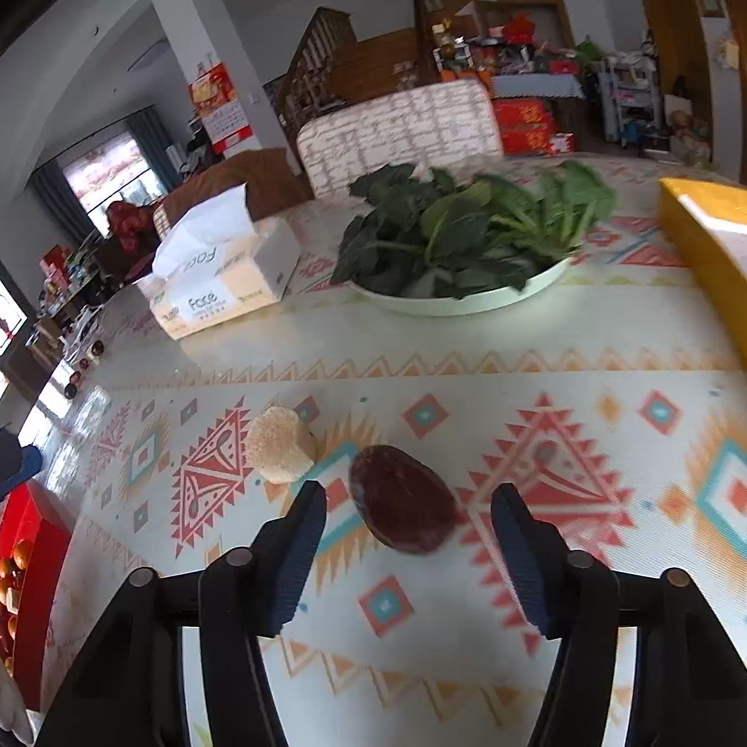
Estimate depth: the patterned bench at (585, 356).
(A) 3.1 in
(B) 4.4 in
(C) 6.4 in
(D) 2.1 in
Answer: C
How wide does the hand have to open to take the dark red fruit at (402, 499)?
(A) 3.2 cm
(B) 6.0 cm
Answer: A
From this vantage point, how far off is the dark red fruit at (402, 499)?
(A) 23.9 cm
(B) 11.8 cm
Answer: B
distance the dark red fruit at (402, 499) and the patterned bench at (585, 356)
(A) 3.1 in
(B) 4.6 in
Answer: B
